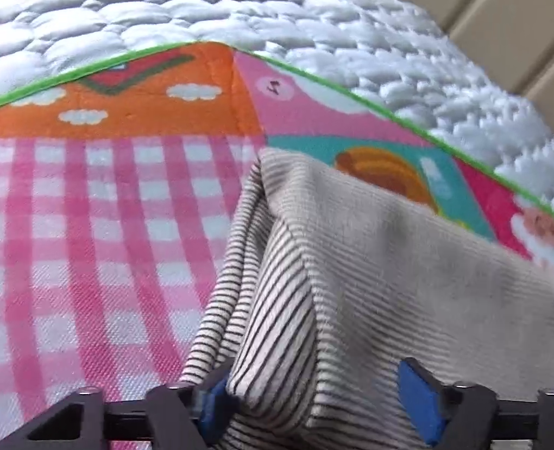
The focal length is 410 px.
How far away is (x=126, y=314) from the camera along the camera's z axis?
0.525 feet

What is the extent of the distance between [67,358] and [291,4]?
487 mm

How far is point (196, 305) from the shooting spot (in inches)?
7.09

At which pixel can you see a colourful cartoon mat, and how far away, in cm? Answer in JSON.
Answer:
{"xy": [63, 214], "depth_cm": 17.9}

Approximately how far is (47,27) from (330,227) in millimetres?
313

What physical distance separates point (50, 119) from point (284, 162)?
15.3cm

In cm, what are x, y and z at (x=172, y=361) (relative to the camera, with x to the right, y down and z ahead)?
(-4.3, 5.4, 15.5)

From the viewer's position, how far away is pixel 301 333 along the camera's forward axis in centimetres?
12.7

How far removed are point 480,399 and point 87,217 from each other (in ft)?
0.593

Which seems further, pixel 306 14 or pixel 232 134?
pixel 306 14

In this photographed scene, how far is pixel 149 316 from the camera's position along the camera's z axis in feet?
0.540

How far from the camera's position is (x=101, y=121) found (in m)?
0.231

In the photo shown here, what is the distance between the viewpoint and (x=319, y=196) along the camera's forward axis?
176mm

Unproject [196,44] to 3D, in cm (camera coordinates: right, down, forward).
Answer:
(-6.9, -15.2, 31.4)

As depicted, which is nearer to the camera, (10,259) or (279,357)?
(279,357)

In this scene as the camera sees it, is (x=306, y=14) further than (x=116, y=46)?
Yes

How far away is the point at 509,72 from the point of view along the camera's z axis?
606 mm

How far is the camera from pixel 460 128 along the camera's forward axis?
16.42 inches
